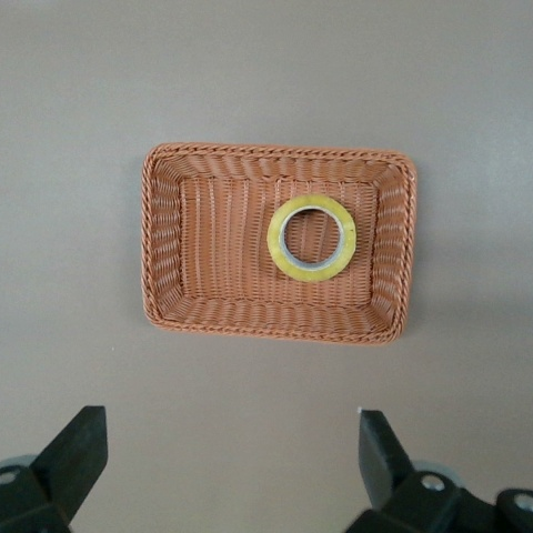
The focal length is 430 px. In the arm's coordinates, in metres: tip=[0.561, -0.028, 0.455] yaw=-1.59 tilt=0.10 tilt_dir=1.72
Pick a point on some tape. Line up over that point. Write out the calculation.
Tape: at (300, 271)
Going straight down, the gripper lands at: (284, 281)
Error right in the picture ≈ 0.024 m
Error up in the picture ≈ 0.019 m
Picture right, in the arm's axes = (cos(yaw), sin(yaw)) = (cos(-1.59), sin(-1.59)) = (-0.019, -1.000)
Picture up, in the arm's axes = (-sin(yaw), cos(yaw)) = (1.000, -0.019)
Move = error right × picture right + error up × picture up = 0.024 × (-0.019, -1.000) + 0.019 × (1.000, -0.019) = (0.019, -0.024) m
New position = tip + move = (0.561, -0.028) + (0.019, -0.024) = (0.580, -0.052) m
Distance to move = √(0.019² + (-0.024)²) = 0.031 m
Lined up before the move (within 0.02 m)? 0.031 ≥ 0.02, so no
